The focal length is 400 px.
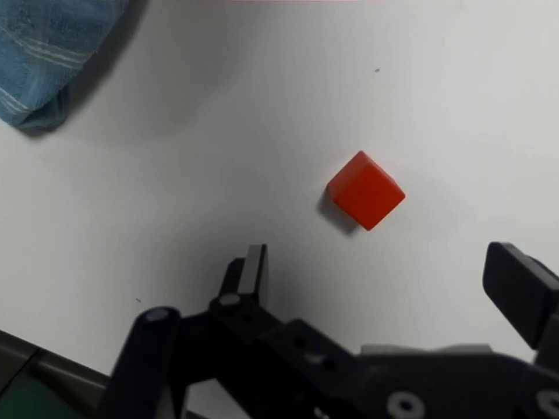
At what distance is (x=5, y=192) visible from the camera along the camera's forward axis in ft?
1.386

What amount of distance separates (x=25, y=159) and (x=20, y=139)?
20mm

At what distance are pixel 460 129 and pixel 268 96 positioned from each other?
0.630 ft

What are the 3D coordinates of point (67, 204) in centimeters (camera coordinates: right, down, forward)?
(-22.0, -0.5, 42.5)

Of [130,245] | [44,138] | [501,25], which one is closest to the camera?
[501,25]

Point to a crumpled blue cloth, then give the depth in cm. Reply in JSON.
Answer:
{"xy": [28, 52], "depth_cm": 32.2}

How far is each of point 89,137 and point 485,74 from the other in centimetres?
38.6

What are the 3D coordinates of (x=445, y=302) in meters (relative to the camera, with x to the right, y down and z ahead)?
(0.195, 0.109, 0.460)

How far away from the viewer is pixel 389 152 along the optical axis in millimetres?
397

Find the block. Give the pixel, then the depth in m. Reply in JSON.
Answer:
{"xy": [366, 191], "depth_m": 0.363}

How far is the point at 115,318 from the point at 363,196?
32.3 cm

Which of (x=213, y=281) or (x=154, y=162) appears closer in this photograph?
(x=154, y=162)

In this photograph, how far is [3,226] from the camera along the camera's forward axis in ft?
1.432

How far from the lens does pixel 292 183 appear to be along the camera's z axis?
410 millimetres

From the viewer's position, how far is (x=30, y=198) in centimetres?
42.4

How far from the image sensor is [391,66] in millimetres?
368

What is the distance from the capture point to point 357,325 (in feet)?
1.552

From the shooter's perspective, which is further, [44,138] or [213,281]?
[213,281]

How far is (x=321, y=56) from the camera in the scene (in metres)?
0.366
